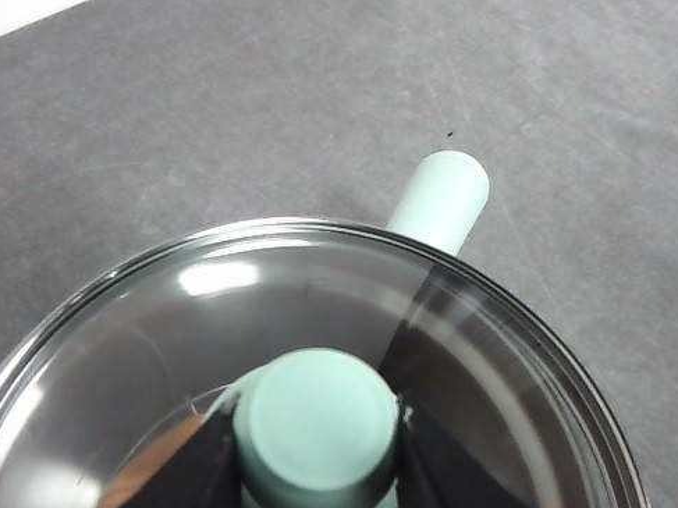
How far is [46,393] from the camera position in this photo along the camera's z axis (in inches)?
6.18

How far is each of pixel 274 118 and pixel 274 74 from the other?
0.156ft

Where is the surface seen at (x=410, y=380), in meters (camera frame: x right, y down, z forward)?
(0.020, 0.036, 0.180)

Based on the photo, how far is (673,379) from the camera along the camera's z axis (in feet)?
1.130

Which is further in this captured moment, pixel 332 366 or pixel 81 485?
pixel 81 485

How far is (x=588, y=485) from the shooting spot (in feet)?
0.505

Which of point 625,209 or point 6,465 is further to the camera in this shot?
point 625,209

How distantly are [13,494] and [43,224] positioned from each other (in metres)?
0.248

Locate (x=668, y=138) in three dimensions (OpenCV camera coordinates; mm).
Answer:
(235, -82, 463)

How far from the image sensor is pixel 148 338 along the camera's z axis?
0.563ft

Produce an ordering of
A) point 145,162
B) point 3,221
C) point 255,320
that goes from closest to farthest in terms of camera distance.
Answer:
1. point 255,320
2. point 3,221
3. point 145,162

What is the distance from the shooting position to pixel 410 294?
0.185m

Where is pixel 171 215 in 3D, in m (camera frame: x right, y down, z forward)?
(-0.101, -0.024, 0.378)

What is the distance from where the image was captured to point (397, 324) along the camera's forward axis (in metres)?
0.184

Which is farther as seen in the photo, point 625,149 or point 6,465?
point 625,149

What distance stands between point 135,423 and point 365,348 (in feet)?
0.219

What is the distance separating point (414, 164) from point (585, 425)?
11.17 inches

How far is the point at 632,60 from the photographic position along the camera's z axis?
20.35 inches

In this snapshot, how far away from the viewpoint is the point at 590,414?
0.529 ft

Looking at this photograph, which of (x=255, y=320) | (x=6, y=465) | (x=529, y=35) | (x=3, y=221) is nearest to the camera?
(x=6, y=465)

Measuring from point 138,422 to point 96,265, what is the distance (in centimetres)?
20.4

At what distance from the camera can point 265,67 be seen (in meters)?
0.470

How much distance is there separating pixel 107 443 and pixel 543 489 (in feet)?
0.364
